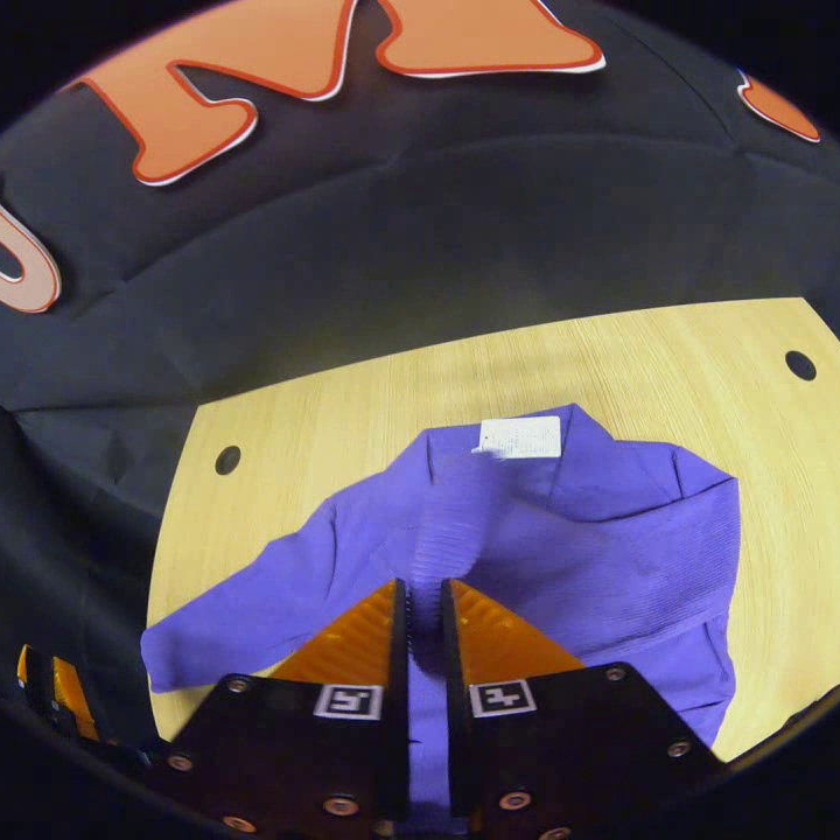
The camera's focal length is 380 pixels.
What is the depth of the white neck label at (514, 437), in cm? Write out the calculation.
Real span ≈ 8.5 cm
Edge pixels: (479, 439), (560, 436)
Apparent span = √((560 − 479)² + (439 − 436)²) = 81 px
Distance from the camera = focal length × real span / apparent span = 380 × 8.5 / 81 = 39.9 cm
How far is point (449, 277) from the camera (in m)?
0.361
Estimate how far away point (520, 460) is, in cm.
36.9
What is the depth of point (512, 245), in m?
0.312
